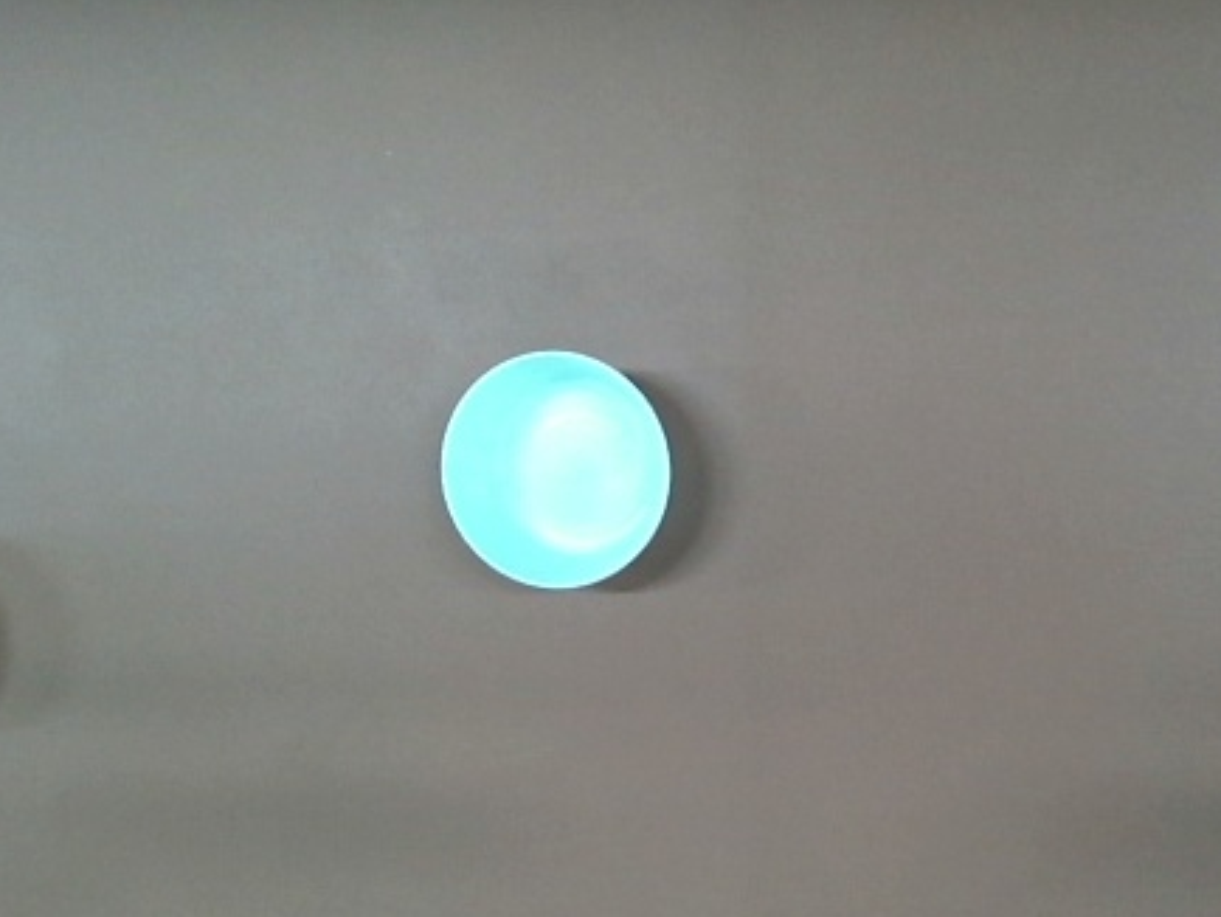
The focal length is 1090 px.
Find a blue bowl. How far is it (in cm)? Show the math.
Location: (552, 437)
Edge pixels: (555, 353), (555, 586)
Size in pixels = 586 - 353 = 233 px
Real size: about 12.2 cm
Distance from the camera = focal length * real size / size in pixels = 1090 * 12.2 / 233 = 57.1 cm
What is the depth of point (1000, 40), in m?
0.540
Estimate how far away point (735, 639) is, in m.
0.597
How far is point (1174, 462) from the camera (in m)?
0.555
